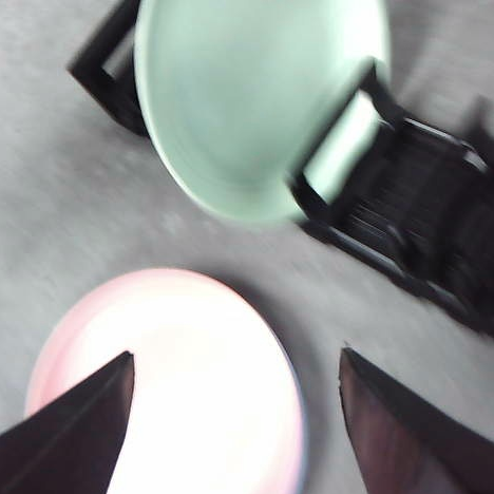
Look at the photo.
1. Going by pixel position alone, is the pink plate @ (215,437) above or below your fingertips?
below
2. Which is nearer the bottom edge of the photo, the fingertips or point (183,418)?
point (183,418)
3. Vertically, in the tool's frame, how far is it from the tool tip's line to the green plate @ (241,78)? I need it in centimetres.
6.4 up
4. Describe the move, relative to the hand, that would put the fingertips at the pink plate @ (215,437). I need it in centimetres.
1.4 to the left, 17.4 down and 16.5 forward
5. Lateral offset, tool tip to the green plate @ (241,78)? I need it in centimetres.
0.4 to the right
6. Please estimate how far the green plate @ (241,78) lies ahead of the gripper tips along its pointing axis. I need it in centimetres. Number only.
24.8
